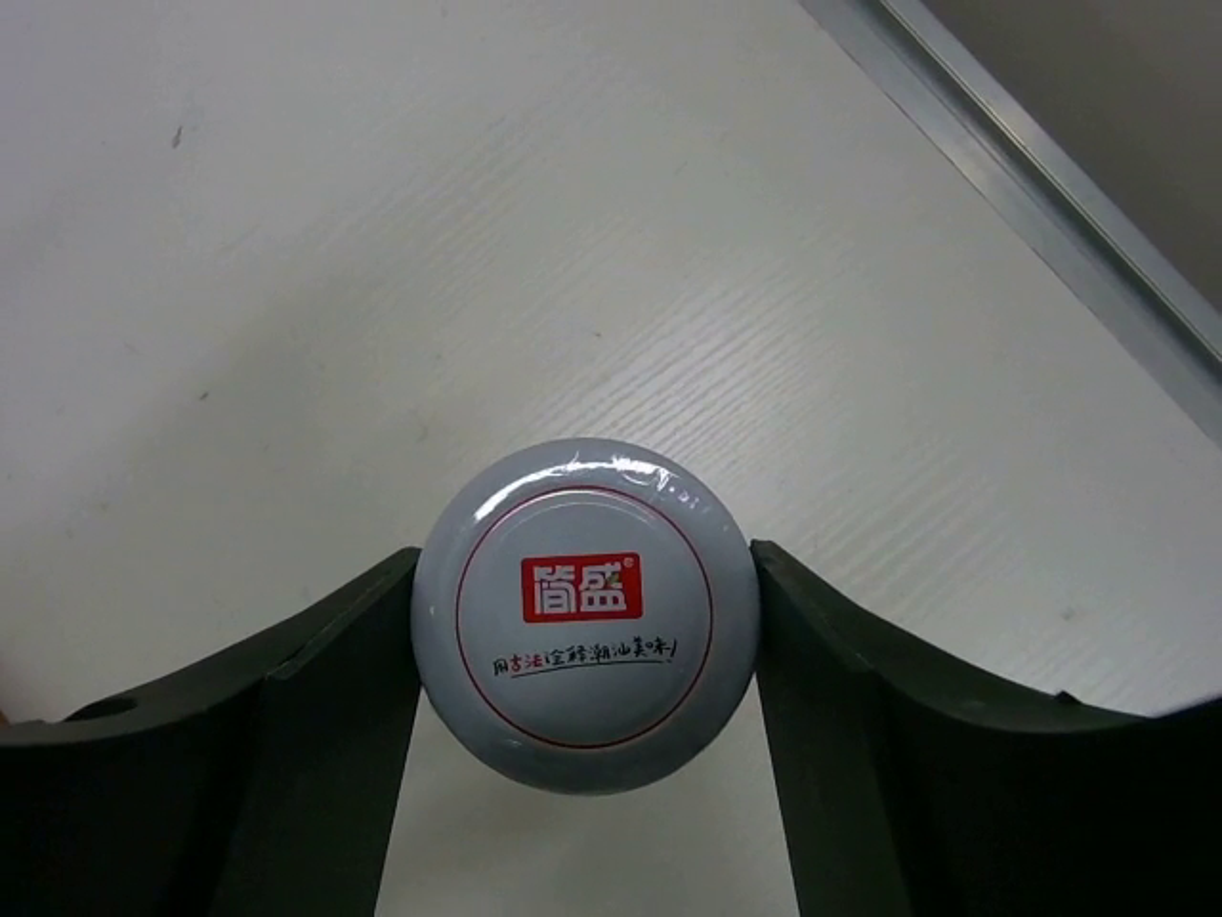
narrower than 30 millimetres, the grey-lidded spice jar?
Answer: no
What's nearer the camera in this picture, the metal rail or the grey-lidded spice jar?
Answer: Closer: the grey-lidded spice jar
